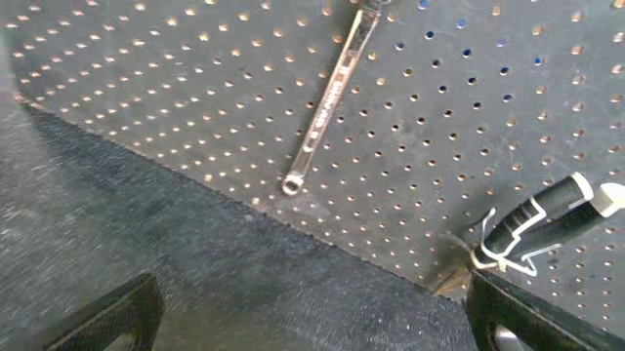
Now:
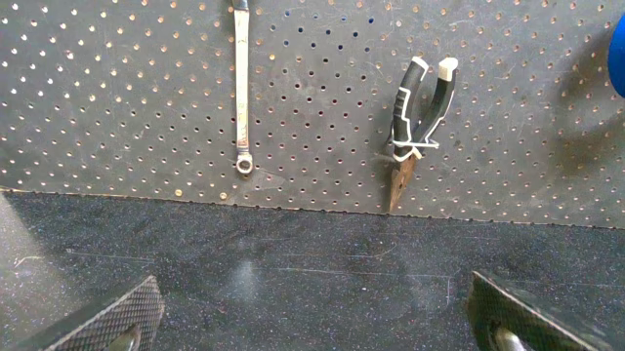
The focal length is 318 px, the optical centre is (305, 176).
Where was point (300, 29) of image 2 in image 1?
[436, 62]
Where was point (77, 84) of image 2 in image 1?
[124, 19]
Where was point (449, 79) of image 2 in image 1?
[605, 214]
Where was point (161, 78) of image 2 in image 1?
[228, 52]
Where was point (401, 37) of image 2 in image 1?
[568, 125]
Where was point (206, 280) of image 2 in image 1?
[205, 317]
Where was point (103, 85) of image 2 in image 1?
[154, 32]
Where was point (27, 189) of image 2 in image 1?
[47, 108]
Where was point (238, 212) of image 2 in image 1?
[266, 225]
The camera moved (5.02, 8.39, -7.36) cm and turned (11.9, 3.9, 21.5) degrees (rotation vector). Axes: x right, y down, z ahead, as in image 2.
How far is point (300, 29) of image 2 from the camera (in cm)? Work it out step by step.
Match in image 1: (436, 62)
Lens distortion: small
Corrected for the turn = (436, 62) rotated by (-11.9, -3.9, -21.5) degrees = (370, 100)
Parallax in y = 100 − 29 = 71 px
Pixels from centre = 100 − 176 = -76 px
Depth = (focal length × move down − pixels from centre × move ahead) ÷ parallax = (318 × 8.39 − (-76) × (-7.36)) ÷ 71 = (2668.02 − 559.36) ÷ 71 = 2108.66 ÷ 71 = 29.7 cm
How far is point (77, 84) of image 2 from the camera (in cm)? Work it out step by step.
Match in image 1: (124, 19)
Lens distortion: small
Corrected for the turn = (124, 19) rotated by (-11.9, -3.9, -21.5) degrees = (72, 166)
Parallax in y = 166 − 84 = 82 px
Pixels from centre = 166 − 176 = -10 px
Depth = (focal length × move down − pixels from centre × move ahead) ÷ parallax = (318 × 8.39 − (-10) × (-7.36)) ÷ 82 = (2668.02 − 73.6) ÷ 82 = 2594.42 ÷ 82 = 31.6 cm
